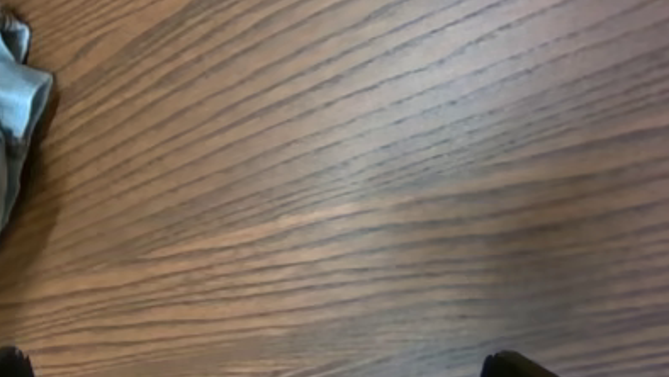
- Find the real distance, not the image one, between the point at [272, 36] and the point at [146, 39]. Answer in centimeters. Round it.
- about 7cm
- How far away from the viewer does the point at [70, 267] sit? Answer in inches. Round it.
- about 12in
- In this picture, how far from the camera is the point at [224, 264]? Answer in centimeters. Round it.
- about 28cm
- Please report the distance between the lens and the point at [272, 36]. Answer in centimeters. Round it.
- about 26cm
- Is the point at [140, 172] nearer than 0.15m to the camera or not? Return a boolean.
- false
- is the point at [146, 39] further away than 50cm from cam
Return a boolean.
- false
